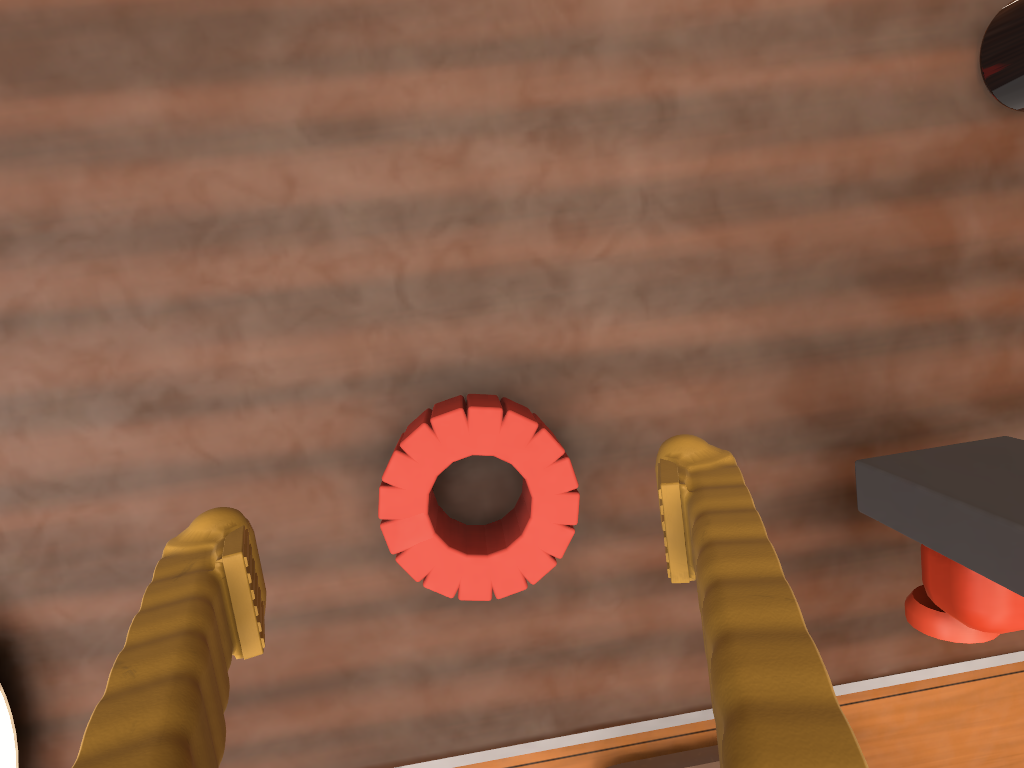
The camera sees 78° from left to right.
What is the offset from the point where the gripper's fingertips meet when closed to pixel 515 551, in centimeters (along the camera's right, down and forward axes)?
(2.0, 4.2, 12.0)

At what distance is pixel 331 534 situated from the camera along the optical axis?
389mm

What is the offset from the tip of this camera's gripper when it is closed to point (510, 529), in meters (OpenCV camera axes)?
(0.017, 0.035, 0.140)

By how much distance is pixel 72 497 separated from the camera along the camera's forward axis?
14.69 inches

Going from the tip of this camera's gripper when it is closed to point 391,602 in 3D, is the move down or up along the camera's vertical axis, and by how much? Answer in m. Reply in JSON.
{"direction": "down", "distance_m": 0.088}

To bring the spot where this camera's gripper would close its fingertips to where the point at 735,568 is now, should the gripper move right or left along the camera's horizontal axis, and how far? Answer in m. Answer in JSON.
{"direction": "right", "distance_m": 0.066}

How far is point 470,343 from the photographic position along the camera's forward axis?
381 mm

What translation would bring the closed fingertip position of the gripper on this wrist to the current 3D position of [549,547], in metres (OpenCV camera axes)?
(0.039, 0.041, 0.121)

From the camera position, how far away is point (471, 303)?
1.239 ft

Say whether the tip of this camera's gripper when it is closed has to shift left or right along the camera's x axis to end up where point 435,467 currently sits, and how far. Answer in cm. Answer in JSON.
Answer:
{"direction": "left", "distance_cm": 2.4}

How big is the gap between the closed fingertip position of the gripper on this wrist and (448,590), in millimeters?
137

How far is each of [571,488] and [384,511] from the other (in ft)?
0.336

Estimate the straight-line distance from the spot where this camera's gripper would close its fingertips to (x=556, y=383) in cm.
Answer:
17.4

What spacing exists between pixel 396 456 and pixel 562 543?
0.104 m

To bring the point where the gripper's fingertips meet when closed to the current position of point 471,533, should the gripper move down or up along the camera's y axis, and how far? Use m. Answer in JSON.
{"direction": "down", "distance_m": 0.040}

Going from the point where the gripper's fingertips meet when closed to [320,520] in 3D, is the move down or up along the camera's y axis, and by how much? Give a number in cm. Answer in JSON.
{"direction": "down", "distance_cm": 3.4}

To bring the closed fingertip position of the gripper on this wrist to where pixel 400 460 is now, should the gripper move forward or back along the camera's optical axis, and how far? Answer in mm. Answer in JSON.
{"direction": "forward", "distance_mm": 108}

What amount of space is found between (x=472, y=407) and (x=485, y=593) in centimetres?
10.5

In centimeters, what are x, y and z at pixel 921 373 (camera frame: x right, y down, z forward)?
(26.5, -0.7, 40.7)

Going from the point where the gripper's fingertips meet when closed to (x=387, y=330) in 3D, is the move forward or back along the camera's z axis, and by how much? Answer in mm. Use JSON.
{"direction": "forward", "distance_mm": 148}
